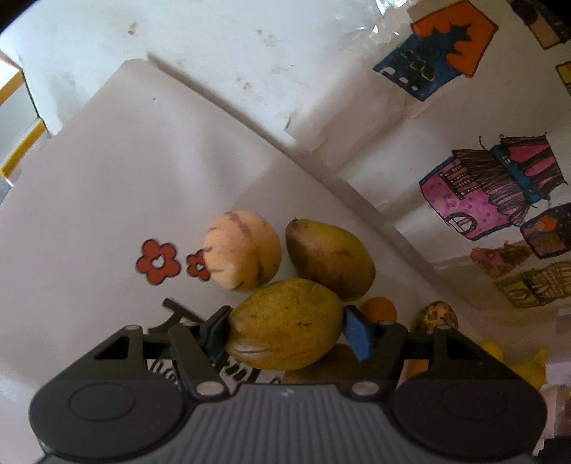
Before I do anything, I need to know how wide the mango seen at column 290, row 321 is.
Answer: 6.0 cm.
